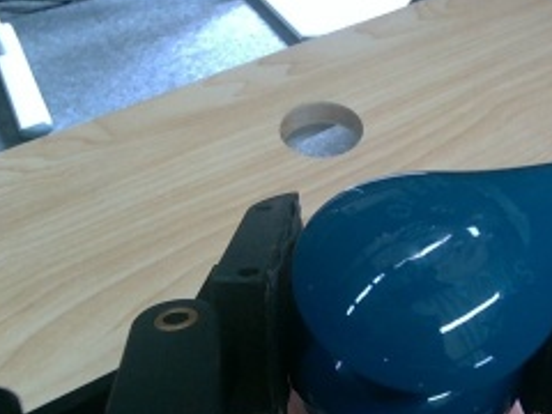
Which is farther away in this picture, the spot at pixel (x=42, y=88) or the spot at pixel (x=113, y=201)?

the spot at pixel (x=42, y=88)

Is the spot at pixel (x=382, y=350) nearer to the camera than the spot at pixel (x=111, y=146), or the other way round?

the spot at pixel (x=382, y=350)

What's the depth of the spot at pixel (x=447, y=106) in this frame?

0.307 meters

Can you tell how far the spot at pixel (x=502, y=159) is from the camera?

0.274 meters

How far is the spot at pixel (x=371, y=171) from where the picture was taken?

0.276 meters

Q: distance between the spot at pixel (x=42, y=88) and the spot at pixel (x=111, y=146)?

1.175 meters

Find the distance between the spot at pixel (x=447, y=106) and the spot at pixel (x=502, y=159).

0.054 meters

